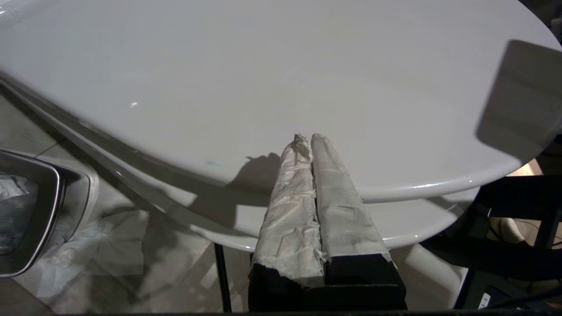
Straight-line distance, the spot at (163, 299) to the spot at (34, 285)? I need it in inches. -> 11.3 inches
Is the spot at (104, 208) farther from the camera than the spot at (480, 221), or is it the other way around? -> the spot at (104, 208)
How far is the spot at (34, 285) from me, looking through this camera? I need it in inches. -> 25.4 inches
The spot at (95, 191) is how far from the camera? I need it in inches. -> 28.0 inches
